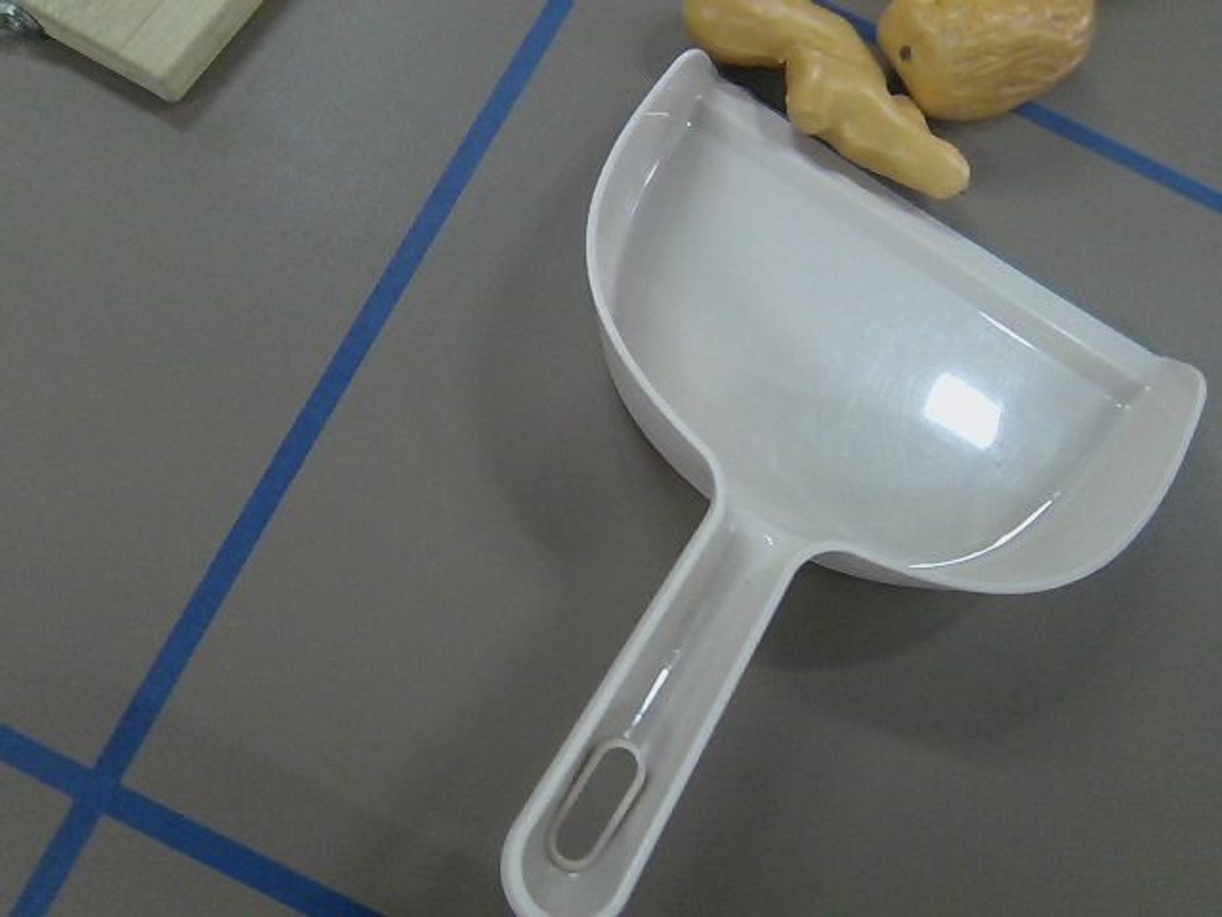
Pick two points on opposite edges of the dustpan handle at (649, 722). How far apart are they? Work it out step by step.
Physical span ~ 3.3 cm
Endpoints: (594, 694), (701, 749)
Span in pixels = sqrt((701 - 594)**2 + (749 - 694)**2) = 120 px
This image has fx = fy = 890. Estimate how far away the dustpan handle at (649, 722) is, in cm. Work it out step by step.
Distance = focal length * physical span / span in pixels = 890 * 3.3 / 120 = 24.5 cm
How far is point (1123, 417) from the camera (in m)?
0.349
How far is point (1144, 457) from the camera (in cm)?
32.3
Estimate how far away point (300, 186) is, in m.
0.348
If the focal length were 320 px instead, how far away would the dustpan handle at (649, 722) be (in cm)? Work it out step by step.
Distance = focal length * physical span / span in pixels = 320 * 3.3 / 120 = 8.8 cm
